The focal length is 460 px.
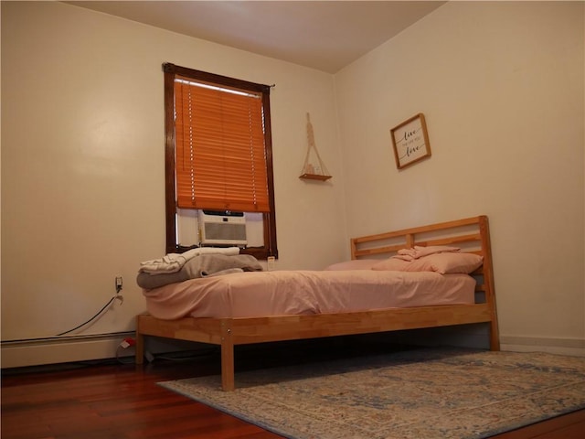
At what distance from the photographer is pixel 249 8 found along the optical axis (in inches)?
138

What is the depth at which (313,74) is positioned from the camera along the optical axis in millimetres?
4578

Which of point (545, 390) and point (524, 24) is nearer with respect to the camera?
point (545, 390)

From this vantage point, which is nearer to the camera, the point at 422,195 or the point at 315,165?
the point at 422,195

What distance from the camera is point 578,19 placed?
8.86 ft

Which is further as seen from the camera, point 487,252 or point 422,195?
point 422,195

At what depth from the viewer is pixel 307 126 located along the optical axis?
14.5 ft

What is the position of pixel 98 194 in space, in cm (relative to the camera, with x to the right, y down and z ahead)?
(-139, -18, 330)

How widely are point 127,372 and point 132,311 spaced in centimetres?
57

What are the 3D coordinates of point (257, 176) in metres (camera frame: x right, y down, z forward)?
(-0.31, -0.37, 4.02)

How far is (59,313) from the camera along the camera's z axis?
10.0ft

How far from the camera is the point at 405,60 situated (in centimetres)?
392

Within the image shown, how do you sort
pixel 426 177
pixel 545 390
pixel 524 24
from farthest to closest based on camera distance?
pixel 426 177
pixel 524 24
pixel 545 390

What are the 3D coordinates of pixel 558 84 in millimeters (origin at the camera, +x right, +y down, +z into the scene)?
(1607, -816, 2795)

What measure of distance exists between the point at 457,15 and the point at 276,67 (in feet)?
5.41

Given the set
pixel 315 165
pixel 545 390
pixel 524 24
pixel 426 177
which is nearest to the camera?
pixel 545 390

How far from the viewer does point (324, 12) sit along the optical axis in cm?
359

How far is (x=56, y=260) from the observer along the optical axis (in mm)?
3084

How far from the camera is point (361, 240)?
4152 mm

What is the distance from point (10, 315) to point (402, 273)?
2475 millimetres

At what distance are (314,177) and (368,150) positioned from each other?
554 millimetres

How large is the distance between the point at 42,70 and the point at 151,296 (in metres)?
1.82

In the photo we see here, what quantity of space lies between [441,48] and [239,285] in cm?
260
